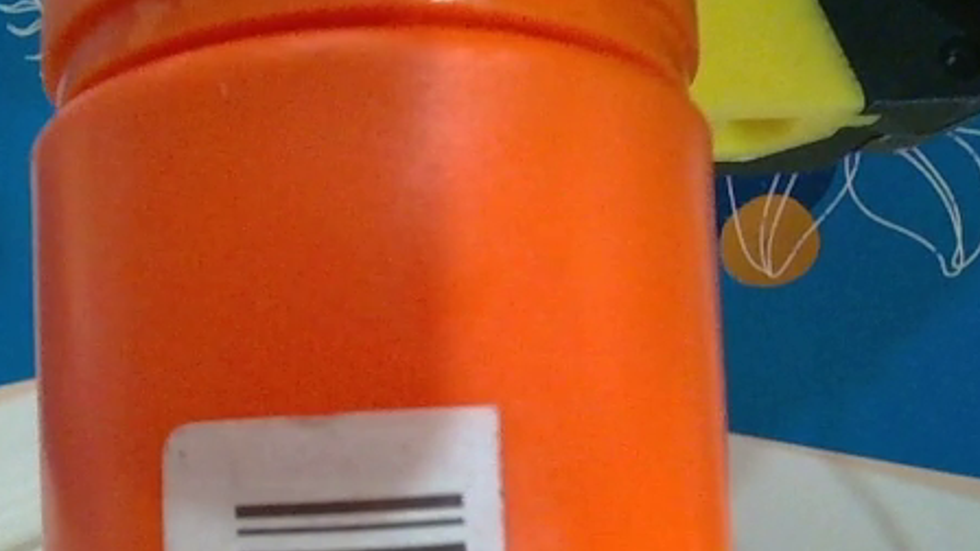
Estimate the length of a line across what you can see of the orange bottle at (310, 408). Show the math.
Real span ≈ 5.0 cm
Edges: (40, 417), (722, 396)
Apparent span = √((722 − 40)² + (417 − 396)²) = 682 px
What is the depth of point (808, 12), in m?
0.110
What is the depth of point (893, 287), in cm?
53.7
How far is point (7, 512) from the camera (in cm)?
65.4
